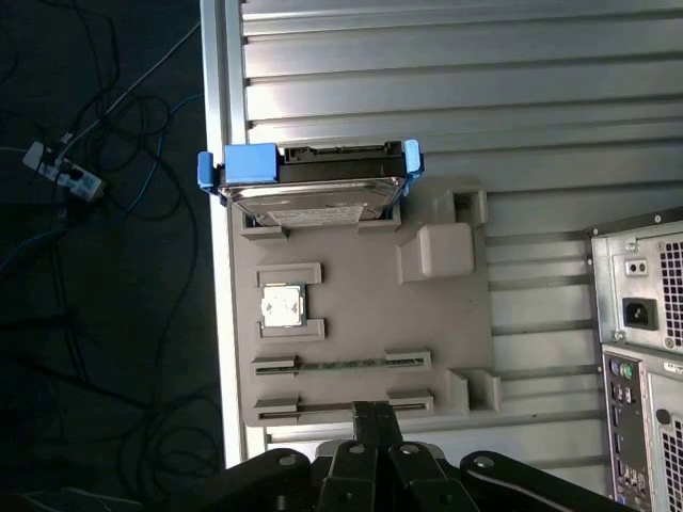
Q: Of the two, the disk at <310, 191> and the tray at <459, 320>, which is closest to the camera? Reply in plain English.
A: Should be the disk.
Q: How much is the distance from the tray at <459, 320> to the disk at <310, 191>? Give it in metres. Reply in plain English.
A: I'd say 0.205 metres.
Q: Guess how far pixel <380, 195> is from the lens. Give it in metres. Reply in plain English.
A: The depth is 0.244 metres.
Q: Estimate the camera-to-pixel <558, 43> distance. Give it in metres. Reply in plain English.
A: 0.383 metres, roughly.
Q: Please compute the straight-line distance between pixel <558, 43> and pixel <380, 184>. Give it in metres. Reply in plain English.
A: I get 0.285 metres.
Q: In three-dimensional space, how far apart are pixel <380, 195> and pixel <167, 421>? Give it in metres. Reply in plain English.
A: Estimated: 1.162 metres.
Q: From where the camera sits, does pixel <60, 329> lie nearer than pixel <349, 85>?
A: No
